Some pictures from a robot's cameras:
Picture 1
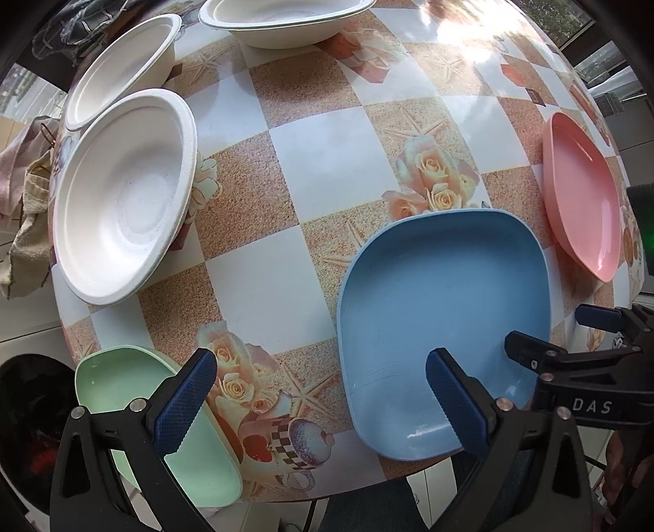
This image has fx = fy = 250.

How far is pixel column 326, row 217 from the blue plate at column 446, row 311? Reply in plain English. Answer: A straight line from pixel column 326, row 217 to the blue plate at column 446, row 311 would be 136 millimeters long.
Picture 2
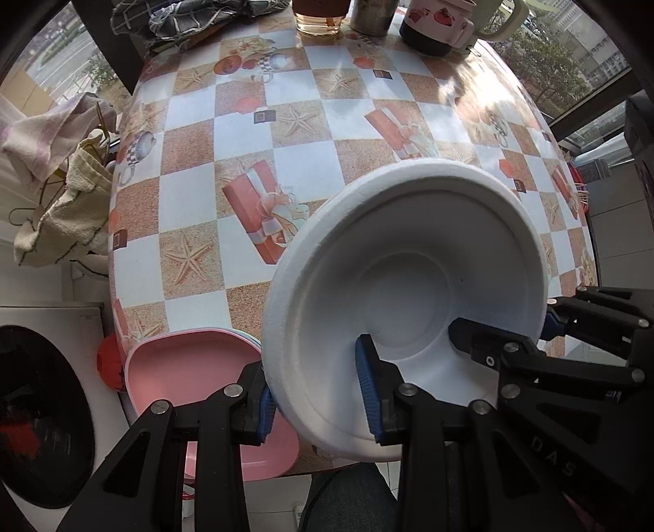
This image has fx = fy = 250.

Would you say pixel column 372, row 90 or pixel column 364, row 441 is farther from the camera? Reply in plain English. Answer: Of the two, pixel column 372, row 90 and pixel column 364, row 441, the farther is pixel column 372, row 90.
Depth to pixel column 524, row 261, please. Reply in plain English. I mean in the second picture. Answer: From the lens, pixel column 524, row 261 is about 97 millimeters away.
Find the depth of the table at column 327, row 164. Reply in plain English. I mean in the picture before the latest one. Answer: The depth at the table at column 327, row 164 is 212 millimeters.
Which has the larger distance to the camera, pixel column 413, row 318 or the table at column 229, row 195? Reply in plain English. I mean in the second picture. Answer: Of pixel column 413, row 318 and the table at column 229, row 195, the one farther from the camera is the table at column 229, row 195.
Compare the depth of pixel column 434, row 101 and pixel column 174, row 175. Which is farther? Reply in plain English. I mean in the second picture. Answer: Of pixel column 434, row 101 and pixel column 174, row 175, the more remote from the camera is pixel column 434, row 101.
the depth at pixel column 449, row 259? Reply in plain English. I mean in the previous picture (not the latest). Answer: Judging by eye, pixel column 449, row 259 is 203 millimeters from the camera.
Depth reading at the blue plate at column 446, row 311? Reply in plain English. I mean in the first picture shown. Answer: The image puts the blue plate at column 446, row 311 at a depth of 205 millimeters.
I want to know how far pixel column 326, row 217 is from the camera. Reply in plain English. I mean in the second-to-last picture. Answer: In camera coordinates, pixel column 326, row 217 has a depth of 214 millimeters.
